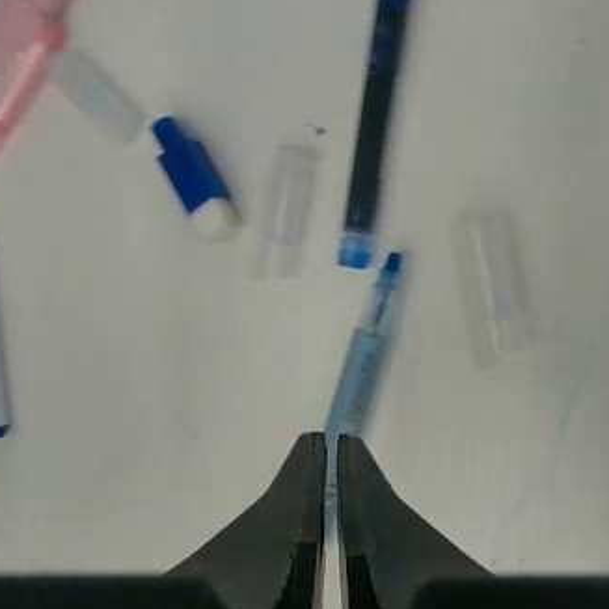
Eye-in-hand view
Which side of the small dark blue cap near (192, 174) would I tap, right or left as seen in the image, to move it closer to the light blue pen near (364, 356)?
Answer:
Left.
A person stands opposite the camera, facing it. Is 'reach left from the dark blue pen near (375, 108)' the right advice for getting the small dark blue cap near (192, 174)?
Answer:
No.
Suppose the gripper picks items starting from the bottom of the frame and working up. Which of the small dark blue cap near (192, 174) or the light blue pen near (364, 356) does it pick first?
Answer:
The light blue pen.
